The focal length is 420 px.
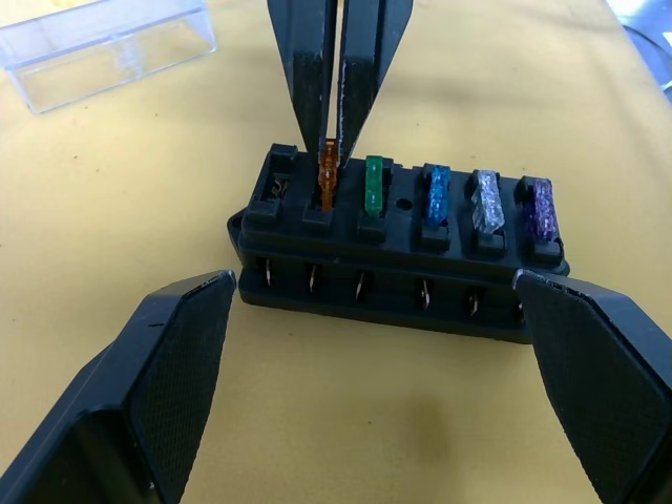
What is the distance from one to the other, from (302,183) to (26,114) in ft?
0.471

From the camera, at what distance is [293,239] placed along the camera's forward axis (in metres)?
0.117

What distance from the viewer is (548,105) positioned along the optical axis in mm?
196

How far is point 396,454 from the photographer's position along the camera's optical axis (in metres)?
0.107

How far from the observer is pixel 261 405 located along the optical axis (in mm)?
113

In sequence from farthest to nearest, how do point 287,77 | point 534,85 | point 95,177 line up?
point 534,85
point 95,177
point 287,77

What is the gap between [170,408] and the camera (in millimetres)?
68

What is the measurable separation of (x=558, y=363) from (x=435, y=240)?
0.143ft

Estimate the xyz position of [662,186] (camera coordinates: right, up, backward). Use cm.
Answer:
(13.4, 2.7, -16.6)

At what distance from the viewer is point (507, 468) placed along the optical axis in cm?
10.4

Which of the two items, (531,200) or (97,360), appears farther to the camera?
(531,200)

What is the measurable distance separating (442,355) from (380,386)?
0.071ft

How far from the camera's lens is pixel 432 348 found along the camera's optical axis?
0.413 ft

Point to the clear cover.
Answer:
(104,42)

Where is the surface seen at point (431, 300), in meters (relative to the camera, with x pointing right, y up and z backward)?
(0.030, -0.015, -0.127)

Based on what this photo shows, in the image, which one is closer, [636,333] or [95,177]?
[636,333]

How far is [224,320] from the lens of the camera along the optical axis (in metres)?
0.097
